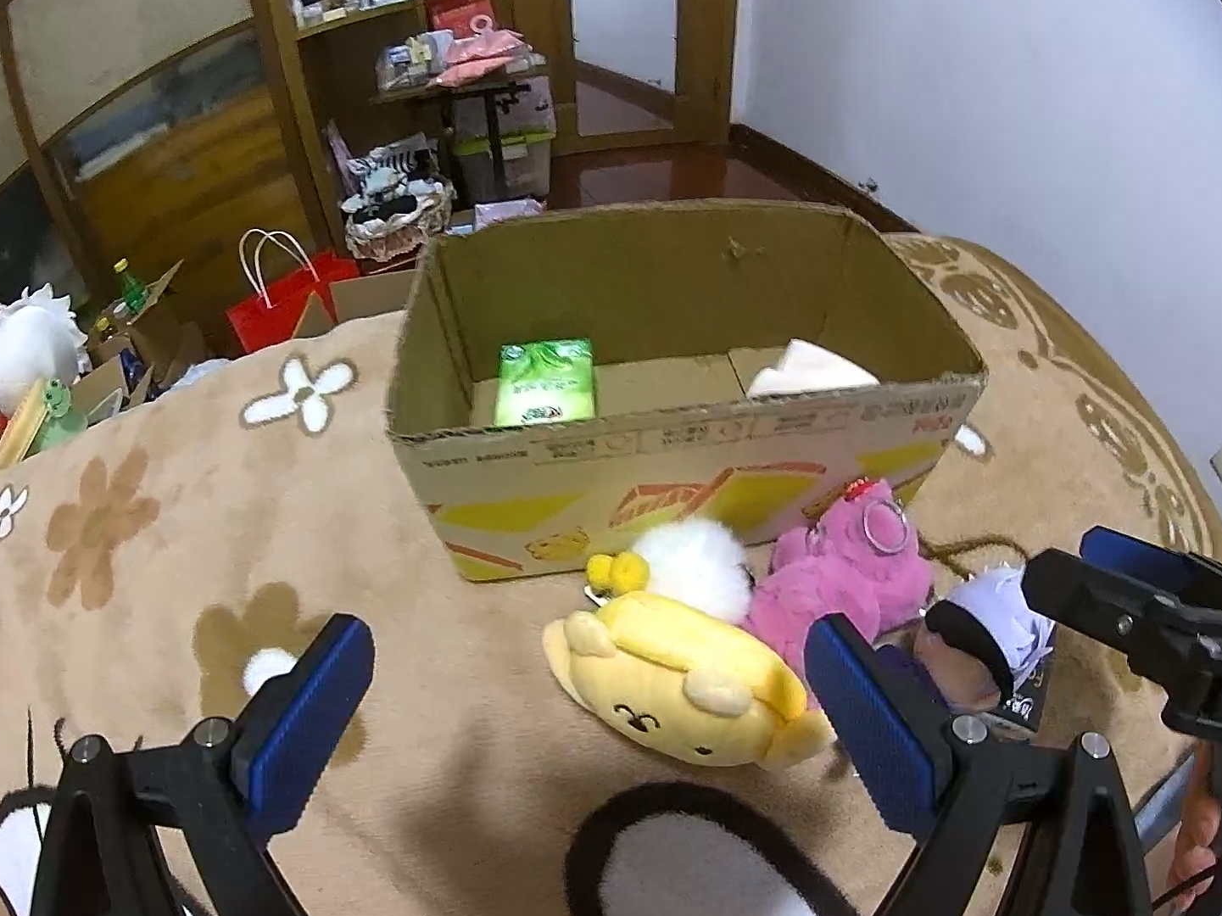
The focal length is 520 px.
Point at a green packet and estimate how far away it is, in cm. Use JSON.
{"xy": [543, 377], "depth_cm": 27.4}
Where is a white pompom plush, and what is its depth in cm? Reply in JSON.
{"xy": [698, 565], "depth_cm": 19.7}
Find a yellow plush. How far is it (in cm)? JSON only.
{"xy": [683, 684], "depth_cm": 14.5}
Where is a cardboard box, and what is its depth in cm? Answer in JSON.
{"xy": [689, 297], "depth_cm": 29.0}
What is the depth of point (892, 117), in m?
1.07
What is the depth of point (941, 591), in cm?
22.1
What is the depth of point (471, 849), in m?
0.17
